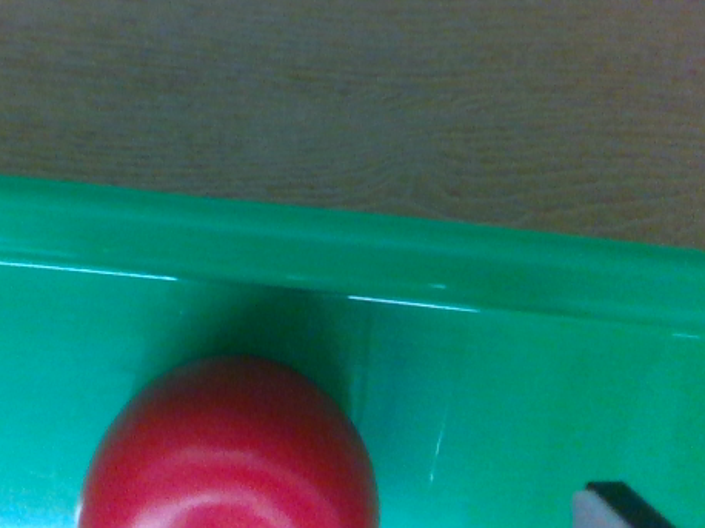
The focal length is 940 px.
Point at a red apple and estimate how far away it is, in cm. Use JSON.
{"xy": [231, 444], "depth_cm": 22.3}
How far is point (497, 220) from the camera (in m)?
0.288
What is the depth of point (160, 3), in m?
0.284
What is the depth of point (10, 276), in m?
0.285
